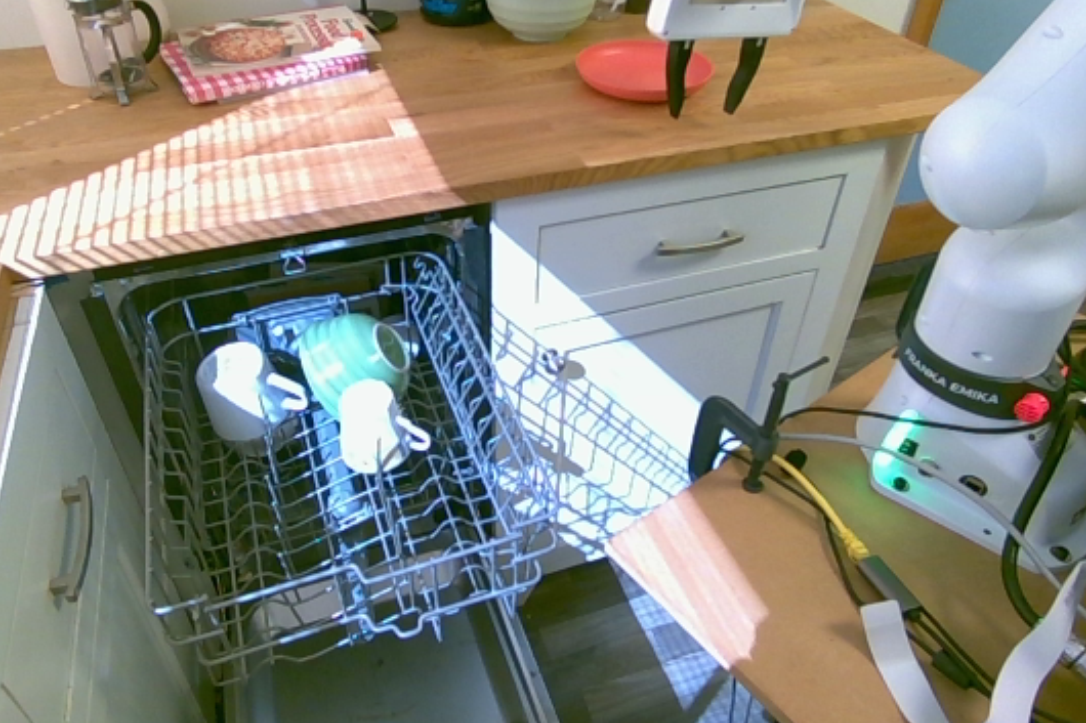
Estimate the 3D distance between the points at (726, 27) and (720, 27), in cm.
0.9
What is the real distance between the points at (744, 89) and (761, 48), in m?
0.051
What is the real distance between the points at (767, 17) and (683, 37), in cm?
11.5
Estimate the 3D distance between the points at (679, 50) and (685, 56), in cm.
1.2
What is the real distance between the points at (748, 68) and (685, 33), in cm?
12.1
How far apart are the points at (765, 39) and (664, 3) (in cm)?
16.4
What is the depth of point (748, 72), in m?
0.971
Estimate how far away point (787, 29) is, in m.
0.950
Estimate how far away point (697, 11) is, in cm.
88.5
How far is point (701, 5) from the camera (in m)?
0.883
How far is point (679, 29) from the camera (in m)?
0.888
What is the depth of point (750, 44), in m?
0.950
